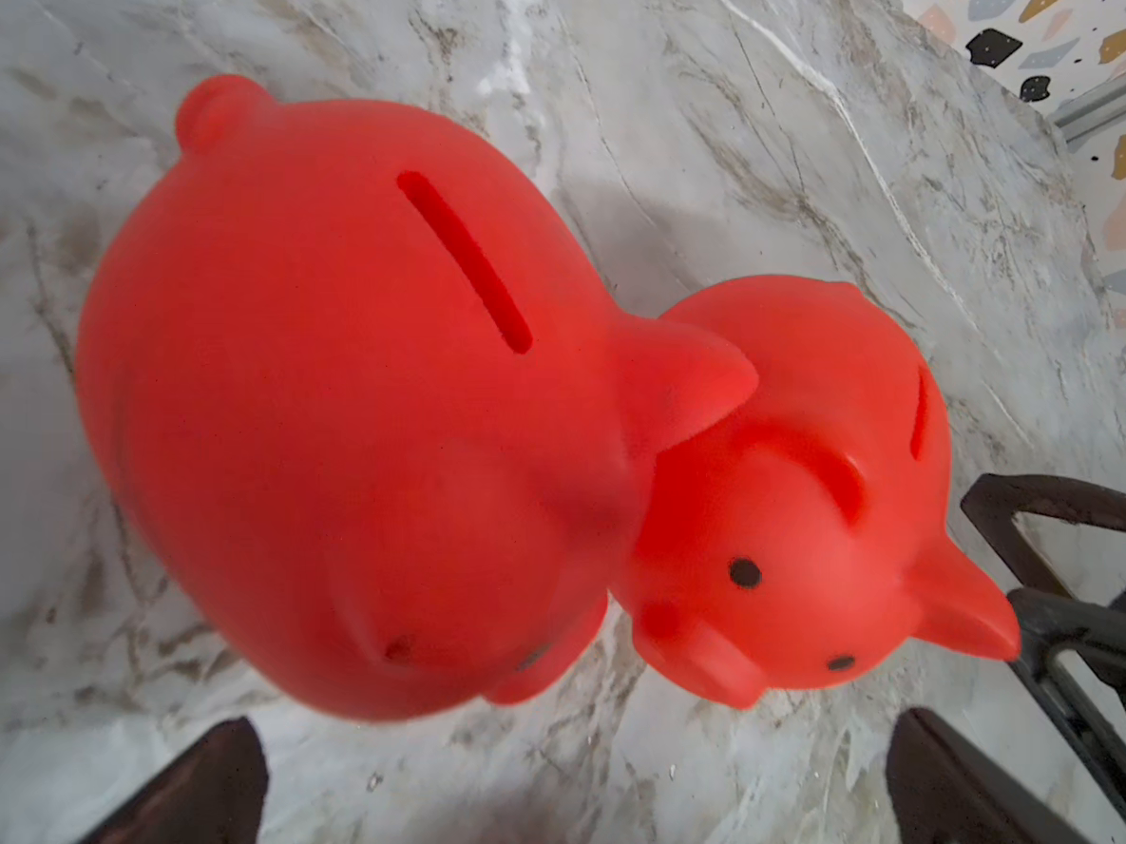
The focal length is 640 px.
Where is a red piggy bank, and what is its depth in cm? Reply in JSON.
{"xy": [383, 411], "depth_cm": 9.1}
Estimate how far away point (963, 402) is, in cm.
39.9
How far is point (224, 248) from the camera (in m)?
0.09
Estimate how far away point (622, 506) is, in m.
0.11
